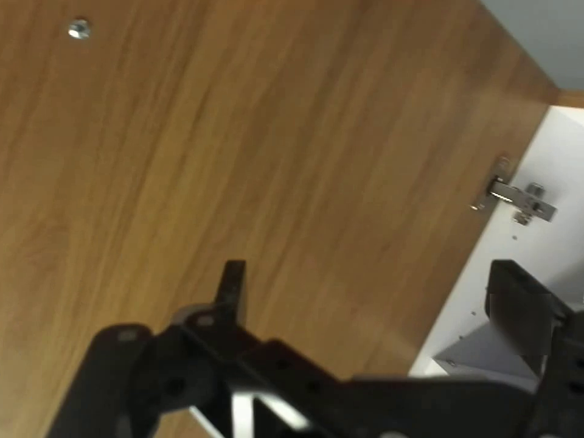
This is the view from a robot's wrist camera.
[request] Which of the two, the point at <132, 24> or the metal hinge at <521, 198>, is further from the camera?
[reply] The metal hinge at <521, 198>
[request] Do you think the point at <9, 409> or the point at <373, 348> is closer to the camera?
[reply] The point at <9, 409>
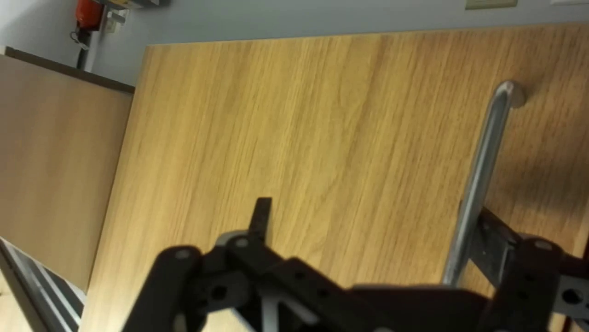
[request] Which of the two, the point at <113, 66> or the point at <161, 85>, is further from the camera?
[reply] The point at <113, 66>
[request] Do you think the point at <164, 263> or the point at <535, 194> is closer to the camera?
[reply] The point at <164, 263>
